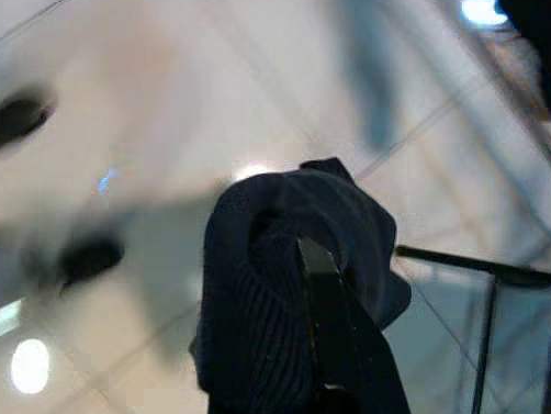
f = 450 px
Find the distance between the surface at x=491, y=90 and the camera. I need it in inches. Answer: 34.6 in
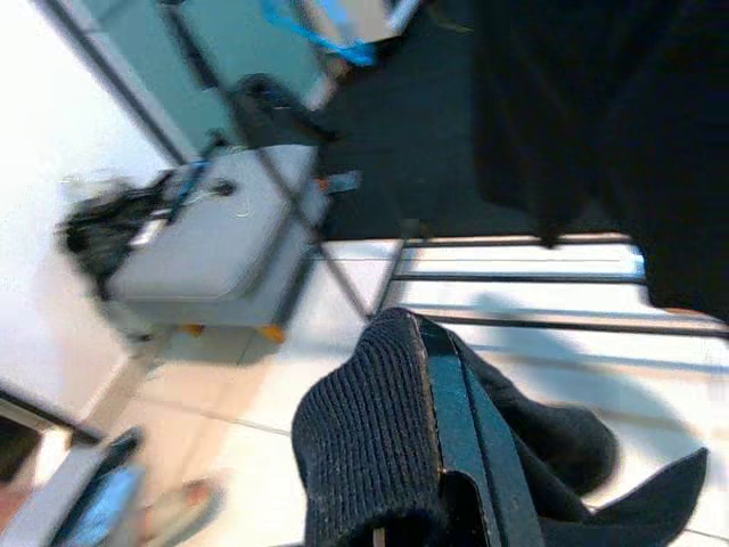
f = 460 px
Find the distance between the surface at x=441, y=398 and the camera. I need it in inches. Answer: 2.8 in
